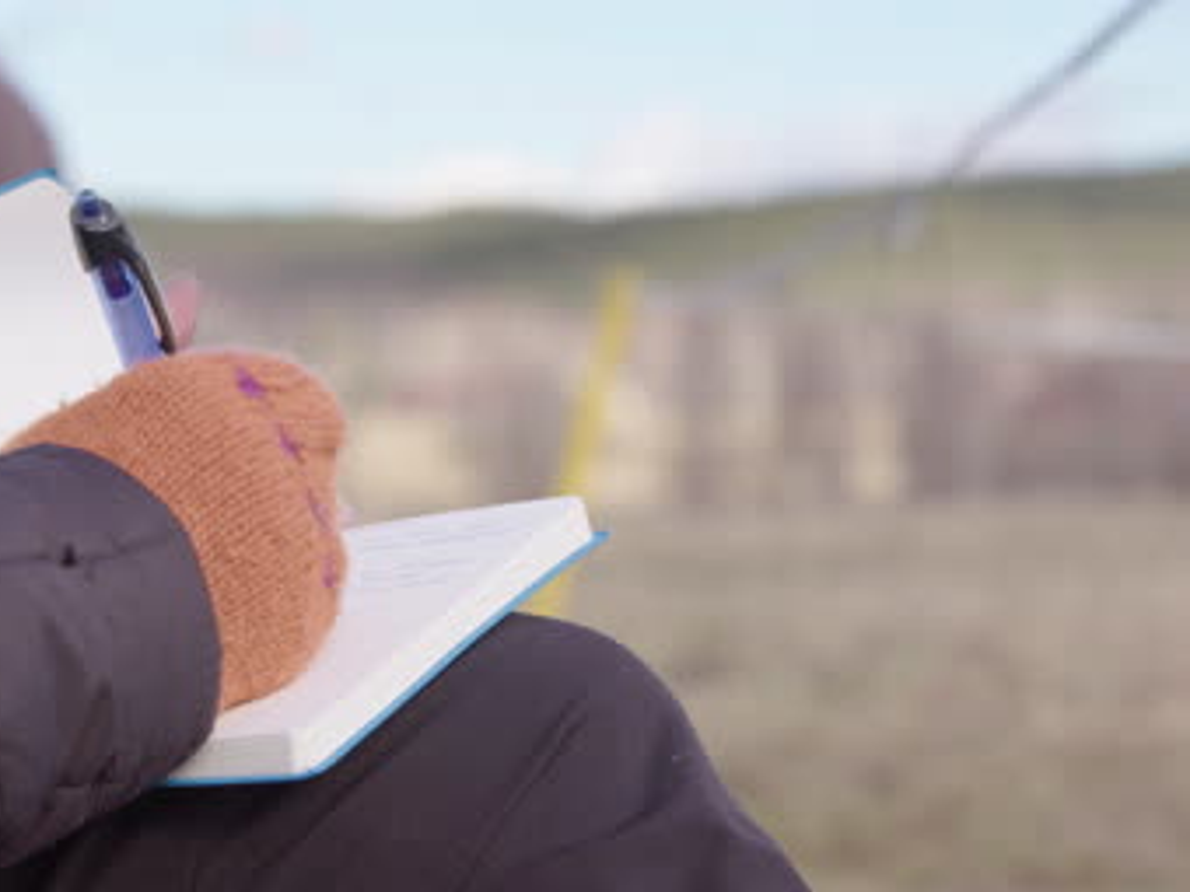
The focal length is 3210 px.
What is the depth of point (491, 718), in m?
1.03
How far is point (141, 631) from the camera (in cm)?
96.7
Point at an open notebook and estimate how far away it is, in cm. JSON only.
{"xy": [50, 344], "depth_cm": 116.1}
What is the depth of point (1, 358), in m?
1.15
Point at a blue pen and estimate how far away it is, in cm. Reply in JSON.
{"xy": [120, 281], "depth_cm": 115.7}
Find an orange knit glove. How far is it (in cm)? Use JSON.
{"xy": [232, 494], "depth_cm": 100.6}
